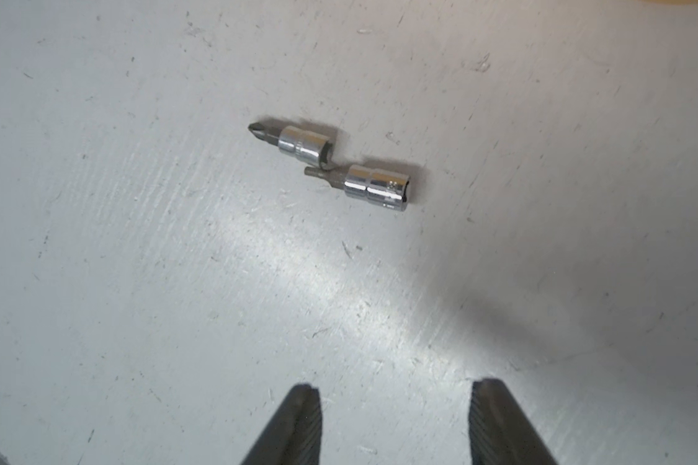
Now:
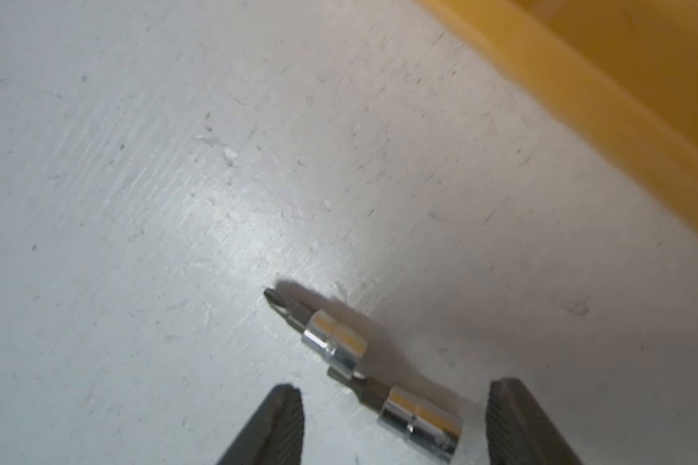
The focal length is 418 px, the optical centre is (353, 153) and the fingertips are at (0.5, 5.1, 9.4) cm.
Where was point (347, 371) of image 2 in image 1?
[317, 164]
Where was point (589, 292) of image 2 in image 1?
[487, 50]
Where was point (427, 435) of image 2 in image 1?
[384, 196]
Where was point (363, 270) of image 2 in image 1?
[319, 91]
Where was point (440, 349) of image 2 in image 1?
[386, 133]
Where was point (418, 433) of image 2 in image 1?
[377, 196]
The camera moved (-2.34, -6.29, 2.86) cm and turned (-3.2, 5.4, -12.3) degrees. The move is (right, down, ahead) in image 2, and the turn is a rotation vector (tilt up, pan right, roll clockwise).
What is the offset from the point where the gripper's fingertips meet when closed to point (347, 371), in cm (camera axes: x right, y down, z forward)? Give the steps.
In image 1: (317, 164)
Lens distortion: small
Without the rotation = (317, 164) rotated by (3.2, -5.4, 12.3) degrees = (278, 129)
Disparity in y = 129 - 371 = -242 px
Pixels from centre = 129 - 153 = -24 px
Depth = (focal length · move down - pixels from centre · move ahead) / disparity = (418 · (-6.29) - (-24) · 2.86) / (-242) = (-2629.22 - (-68.64)) / (-242) = -2560.58 / (-242) = 10.6 cm
Right of the camera ≈ -0.2 cm
Down from the camera ≈ 5.2 cm
Offset = (right, down, depth) - fingertips = (-0.2, 5.2, 10.6) - (0.5, 5.1, 9.4) = (-0.7, 0.1, 1.2) cm
Is that point where the fingertips would close? maybe
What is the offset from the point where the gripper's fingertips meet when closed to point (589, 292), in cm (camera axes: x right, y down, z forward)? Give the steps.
In image 1: (487, 50)
Lens distortion: small
Without the rotation = (487, 50) rotated by (3.2, -5.4, 12.3) degrees = (467, 55)
Disparity in y = 55 - 292 = -237 px
Pixels from centre = 55 - 153 = -98 px
Depth = (focal length · move down - pixels from centre · move ahead) / disparity = (418 · (-6.29) - (-98) · 2.86) / (-237) = (-2629.22 - (-280.28)) / (-237) = -2348.94 / (-237) = 9.9 cm
Right of the camera ≈ 5.6 cm
Down from the camera ≈ 3.1 cm
Offset = (right, down, depth) - fingertips = (5.6, 3.1, 9.9) - (0.5, 5.1, 9.4) = (5.1, -2.0, 0.5) cm
Is that point where the fingertips would close? no
